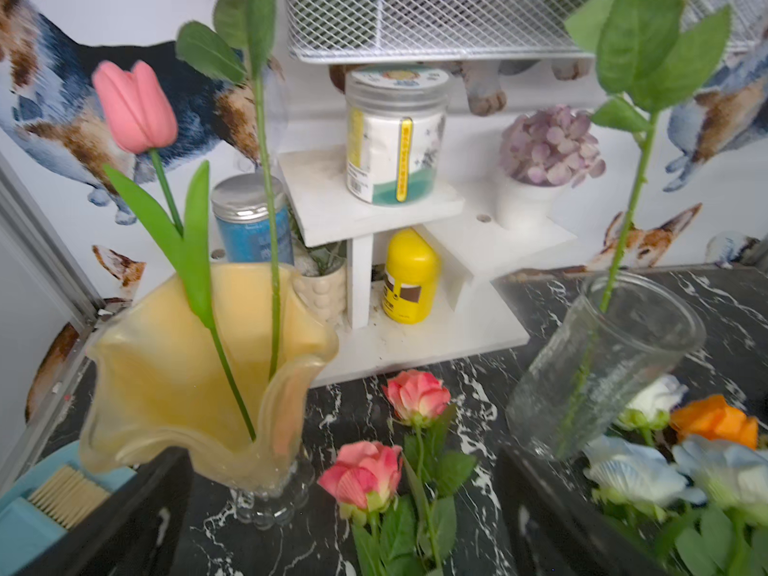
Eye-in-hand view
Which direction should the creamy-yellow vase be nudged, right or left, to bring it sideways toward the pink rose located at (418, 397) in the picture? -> right
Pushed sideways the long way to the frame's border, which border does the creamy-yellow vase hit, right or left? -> right
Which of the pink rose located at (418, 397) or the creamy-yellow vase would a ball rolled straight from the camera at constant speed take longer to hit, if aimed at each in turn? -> the pink rose
